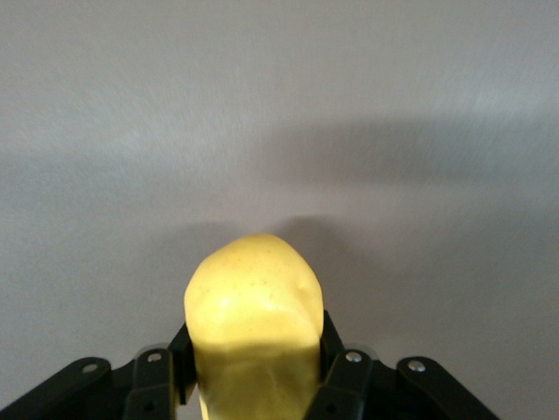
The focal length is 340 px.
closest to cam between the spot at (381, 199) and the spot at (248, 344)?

the spot at (248, 344)

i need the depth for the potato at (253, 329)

around 4.8 in

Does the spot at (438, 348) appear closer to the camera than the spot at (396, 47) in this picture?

nope

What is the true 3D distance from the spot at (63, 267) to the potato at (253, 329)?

around 5.4 in

